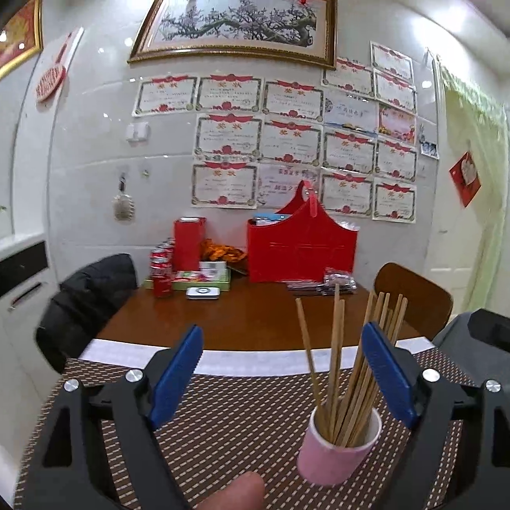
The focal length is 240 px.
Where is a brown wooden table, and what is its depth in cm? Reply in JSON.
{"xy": [248, 314], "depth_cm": 64.4}
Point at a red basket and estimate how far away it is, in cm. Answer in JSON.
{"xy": [299, 250], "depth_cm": 86.4}
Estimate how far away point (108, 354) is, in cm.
38.2
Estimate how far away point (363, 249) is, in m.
1.138
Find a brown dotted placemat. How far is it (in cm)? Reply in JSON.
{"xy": [220, 432], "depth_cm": 28.2}
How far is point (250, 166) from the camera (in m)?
0.937
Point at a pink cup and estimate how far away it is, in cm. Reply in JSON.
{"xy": [333, 450], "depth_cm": 17.7}
